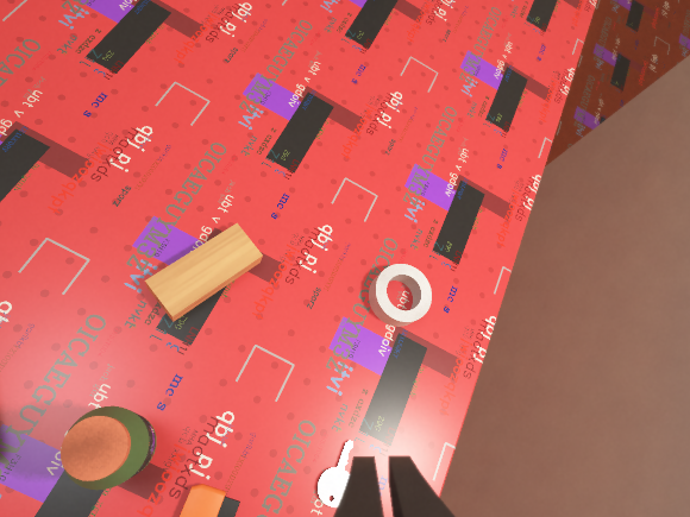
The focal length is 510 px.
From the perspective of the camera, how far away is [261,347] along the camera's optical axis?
408mm

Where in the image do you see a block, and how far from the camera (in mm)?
(204, 271), 396 mm

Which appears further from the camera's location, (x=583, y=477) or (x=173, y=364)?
(x=583, y=477)

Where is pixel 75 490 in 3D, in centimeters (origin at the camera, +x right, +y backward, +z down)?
(-17.8, -34.6, 15.3)

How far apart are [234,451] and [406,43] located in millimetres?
443

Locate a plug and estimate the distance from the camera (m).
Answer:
(207, 511), 0.354 m

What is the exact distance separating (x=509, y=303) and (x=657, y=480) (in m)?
0.68

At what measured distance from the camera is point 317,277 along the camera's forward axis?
1.442 ft

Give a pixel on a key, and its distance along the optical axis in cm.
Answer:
[334, 479], 38.8 cm

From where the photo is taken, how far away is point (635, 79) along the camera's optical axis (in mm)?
1953

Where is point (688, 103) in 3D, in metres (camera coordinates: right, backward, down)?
(0.687, -0.997, -0.310)

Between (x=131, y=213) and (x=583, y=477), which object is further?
(x=583, y=477)

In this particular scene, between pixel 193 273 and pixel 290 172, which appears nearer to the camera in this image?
pixel 193 273

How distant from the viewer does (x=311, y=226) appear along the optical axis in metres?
0.45

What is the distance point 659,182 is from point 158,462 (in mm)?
986

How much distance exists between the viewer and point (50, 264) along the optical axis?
386 millimetres

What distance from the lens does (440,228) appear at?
0.49 meters

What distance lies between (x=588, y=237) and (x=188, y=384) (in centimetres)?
97.8

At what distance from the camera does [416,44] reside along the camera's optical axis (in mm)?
559

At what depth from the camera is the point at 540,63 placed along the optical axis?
1.983 feet

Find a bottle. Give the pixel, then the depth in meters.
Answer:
[107,447], 0.259 meters
